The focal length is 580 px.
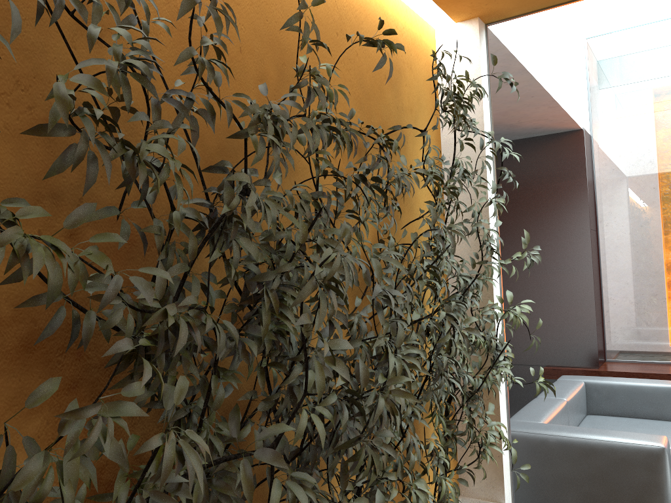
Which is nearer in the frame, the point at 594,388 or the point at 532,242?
the point at 594,388

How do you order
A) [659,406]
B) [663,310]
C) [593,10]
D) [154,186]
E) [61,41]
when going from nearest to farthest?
1. [154,186]
2. [61,41]
3. [659,406]
4. [593,10]
5. [663,310]

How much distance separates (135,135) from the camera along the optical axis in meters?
1.48

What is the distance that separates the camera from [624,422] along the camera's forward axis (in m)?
4.51

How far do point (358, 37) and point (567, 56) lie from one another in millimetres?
3646

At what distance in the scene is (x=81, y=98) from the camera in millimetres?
1358

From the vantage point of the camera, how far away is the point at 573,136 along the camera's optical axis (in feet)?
19.3

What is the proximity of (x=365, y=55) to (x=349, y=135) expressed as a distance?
835 millimetres

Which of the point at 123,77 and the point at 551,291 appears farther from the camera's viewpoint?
the point at 551,291

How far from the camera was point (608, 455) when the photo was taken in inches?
126

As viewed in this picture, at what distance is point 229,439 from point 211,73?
0.80 metres

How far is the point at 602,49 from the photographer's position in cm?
620

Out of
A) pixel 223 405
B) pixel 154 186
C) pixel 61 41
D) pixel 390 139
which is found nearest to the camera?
pixel 154 186

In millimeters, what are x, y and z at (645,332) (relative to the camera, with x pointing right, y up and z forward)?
(3169, -828, 5947)

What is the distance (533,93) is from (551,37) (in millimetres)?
609

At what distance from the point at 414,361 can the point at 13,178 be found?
105 cm

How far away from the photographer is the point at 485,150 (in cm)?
312

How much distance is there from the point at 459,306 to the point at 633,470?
1.50 meters

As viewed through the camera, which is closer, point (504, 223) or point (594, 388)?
point (594, 388)

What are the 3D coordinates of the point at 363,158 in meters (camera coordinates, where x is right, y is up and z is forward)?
(0.09, 0.30, 1.85)

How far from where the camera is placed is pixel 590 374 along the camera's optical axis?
569cm

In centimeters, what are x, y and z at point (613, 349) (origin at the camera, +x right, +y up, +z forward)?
(292, -103, 611)

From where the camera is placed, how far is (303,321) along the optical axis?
3.74ft
